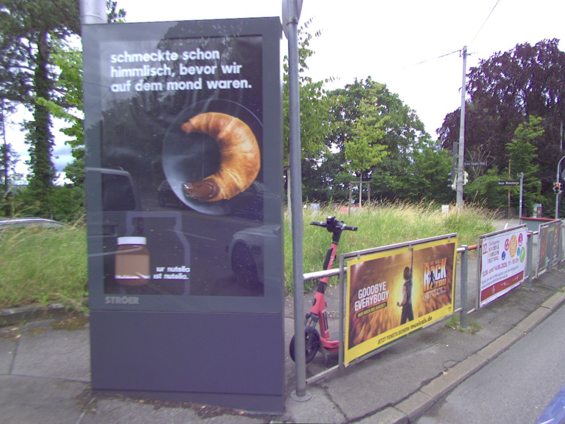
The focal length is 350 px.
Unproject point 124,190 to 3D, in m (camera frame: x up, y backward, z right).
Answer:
(0.15, -2.54, -1.12)

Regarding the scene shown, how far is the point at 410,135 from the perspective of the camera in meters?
35.4

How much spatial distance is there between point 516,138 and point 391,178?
38.7 feet

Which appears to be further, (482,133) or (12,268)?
(482,133)

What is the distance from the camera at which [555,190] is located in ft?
113

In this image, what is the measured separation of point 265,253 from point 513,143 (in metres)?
37.4

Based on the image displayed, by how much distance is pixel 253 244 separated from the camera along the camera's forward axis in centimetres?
580

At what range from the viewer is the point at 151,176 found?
2.50m

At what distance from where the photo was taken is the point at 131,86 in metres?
2.50

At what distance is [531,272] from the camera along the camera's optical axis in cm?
670

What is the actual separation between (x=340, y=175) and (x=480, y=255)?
1063 inches

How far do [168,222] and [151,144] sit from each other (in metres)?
0.54

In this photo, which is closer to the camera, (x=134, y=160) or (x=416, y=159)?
(x=134, y=160)

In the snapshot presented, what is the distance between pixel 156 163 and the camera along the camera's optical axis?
8.20 ft

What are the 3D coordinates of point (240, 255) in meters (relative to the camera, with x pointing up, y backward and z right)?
(-0.60, -5.05, -0.60)

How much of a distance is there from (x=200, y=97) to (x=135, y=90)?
461 millimetres

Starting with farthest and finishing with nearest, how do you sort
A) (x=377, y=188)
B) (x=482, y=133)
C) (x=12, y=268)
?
(x=482, y=133) > (x=377, y=188) > (x=12, y=268)

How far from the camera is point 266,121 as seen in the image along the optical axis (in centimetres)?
240

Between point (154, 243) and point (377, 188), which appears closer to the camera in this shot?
point (154, 243)

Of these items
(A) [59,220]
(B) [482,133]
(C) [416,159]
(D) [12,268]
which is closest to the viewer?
(D) [12,268]

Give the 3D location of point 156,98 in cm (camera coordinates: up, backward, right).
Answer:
(75, -244, -86)

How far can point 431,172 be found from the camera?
3194 centimetres

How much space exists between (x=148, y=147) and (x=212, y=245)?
298cm
